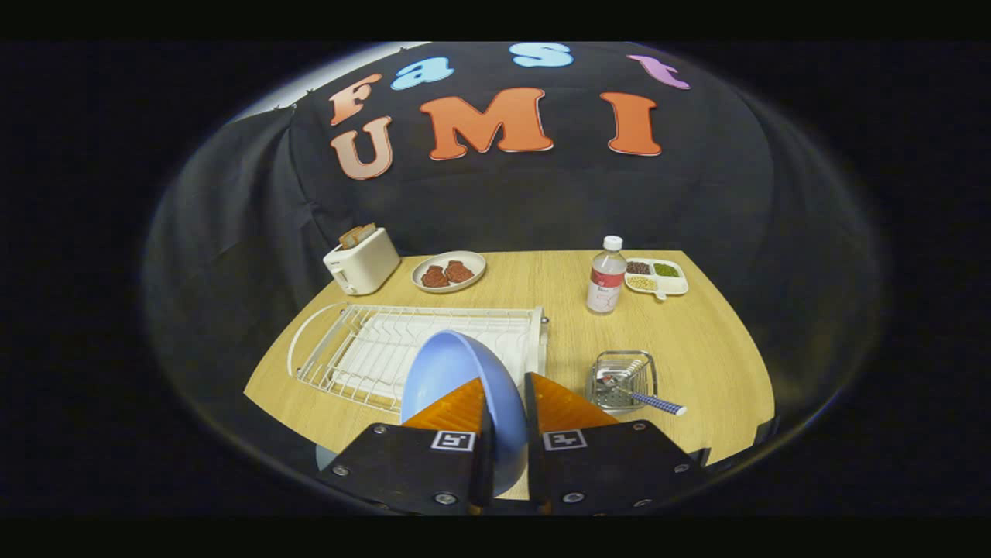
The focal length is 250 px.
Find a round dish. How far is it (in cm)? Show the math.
Position in the image: (469, 258)
Opposite edges: (412, 281), (485, 263)
Size in the image = sqrt((485 - 412)^2 + (281 - 263)^2) = 75 px
Physical size: about 19.7 cm
Depth = focal length * physical size / size in the image = 250 * 19.7 / 75 = 65.7 cm
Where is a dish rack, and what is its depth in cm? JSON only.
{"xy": [356, 366], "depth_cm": 41.2}
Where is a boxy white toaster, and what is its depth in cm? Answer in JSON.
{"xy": [362, 266], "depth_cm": 55.4}
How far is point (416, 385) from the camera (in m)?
0.219
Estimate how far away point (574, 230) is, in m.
0.666
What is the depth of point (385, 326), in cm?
49.6
